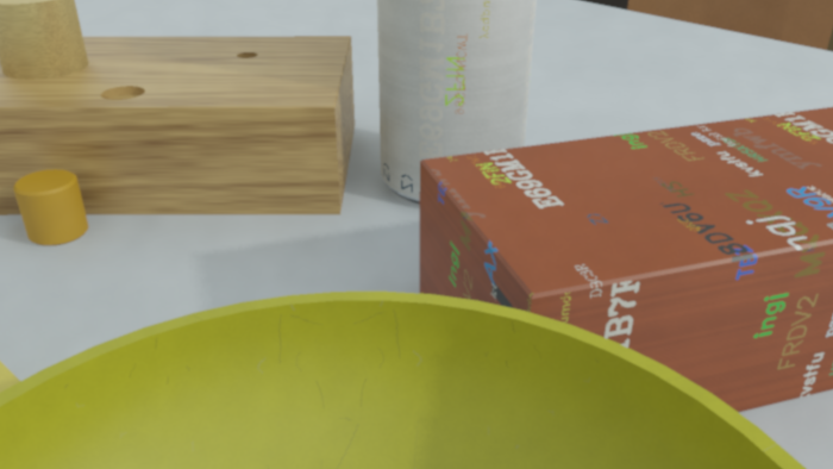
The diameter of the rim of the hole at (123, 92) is 1.8 cm.
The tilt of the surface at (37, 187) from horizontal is 2°.
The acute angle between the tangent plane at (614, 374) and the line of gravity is 2°.
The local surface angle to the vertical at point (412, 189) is 0°.
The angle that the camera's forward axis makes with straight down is 61°.
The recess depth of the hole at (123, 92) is 0.4 cm.
